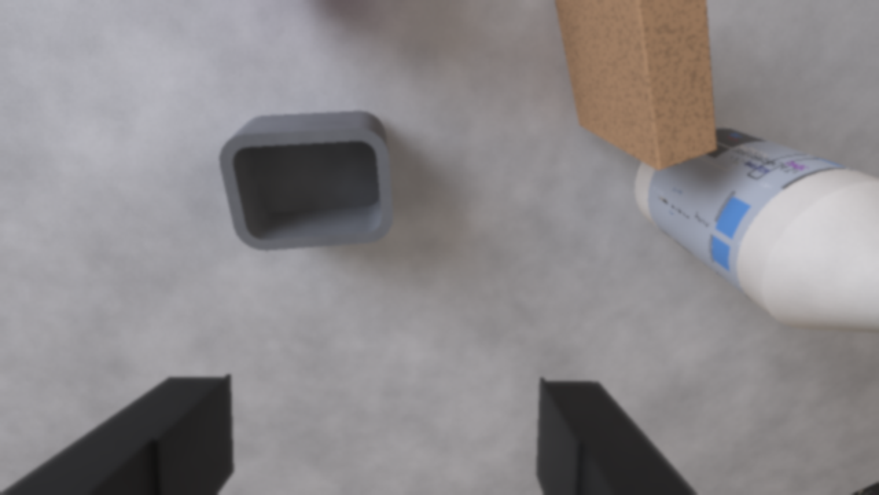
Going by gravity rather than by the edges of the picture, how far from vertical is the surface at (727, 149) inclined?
0 deg.
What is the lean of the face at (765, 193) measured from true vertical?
0 deg.
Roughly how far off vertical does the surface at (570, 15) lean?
0 deg.
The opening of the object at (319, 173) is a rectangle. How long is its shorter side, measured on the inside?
4.3 cm.
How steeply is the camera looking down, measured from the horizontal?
63 deg.
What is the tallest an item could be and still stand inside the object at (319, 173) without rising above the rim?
3.3 cm.
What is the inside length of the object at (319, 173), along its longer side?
6.0 cm.
